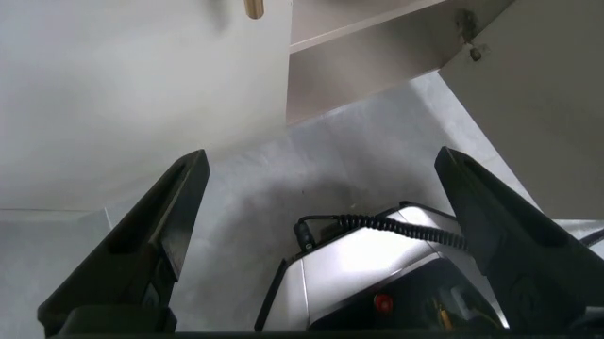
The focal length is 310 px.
The z-distance from the camera to the surface at (407,296) is 487 millimetres.
Of the surface at (288,246) and the surface at (296,257), nearest the camera position is the surface at (296,257).
From the lens, the floor @ (378,122) is about 769 millimetres away.
The distance separating the floor @ (378,122) and the surface at (361,49) is roughly 195 millimetres.
The picture puts the surface at (237,16) at a depth of 228 millimetres.
